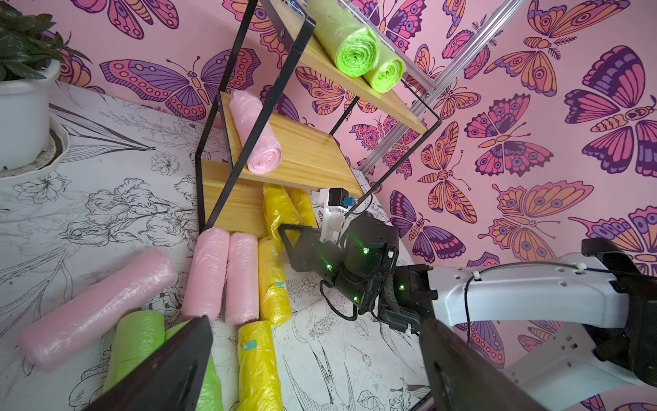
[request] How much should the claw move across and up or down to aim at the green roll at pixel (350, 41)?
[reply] 0.036 m to the right / 0.120 m up
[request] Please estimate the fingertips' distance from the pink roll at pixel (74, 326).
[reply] about 0.304 m
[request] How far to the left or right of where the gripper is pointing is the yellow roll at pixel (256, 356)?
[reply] 0.085 m to the left
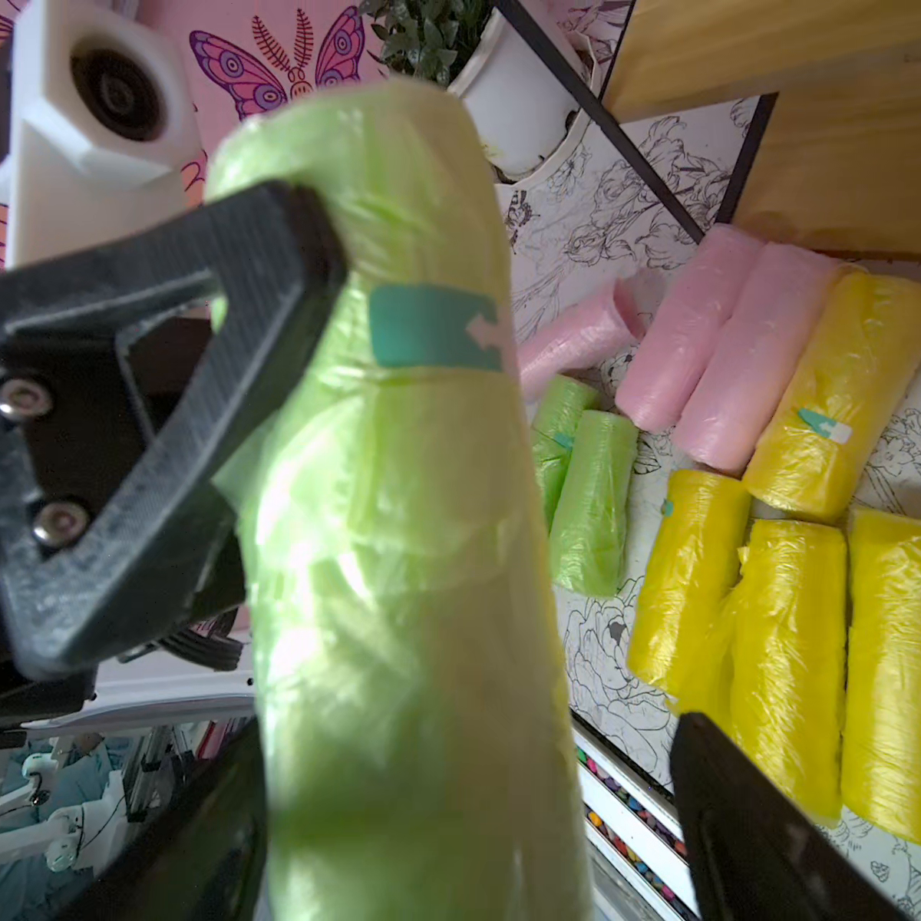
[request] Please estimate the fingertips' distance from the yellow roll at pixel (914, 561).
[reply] about 0.271 m
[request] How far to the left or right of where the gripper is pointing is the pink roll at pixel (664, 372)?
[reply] 0.137 m to the right
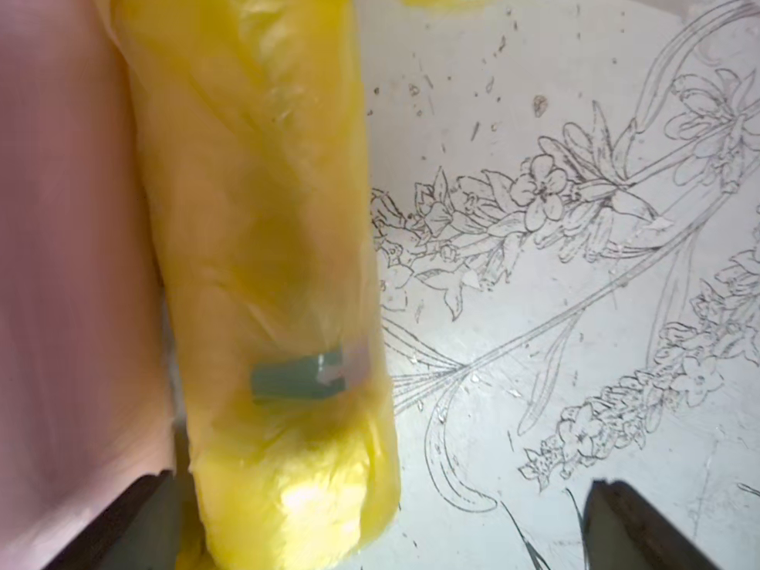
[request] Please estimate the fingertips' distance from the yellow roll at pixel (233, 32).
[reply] about 0.088 m
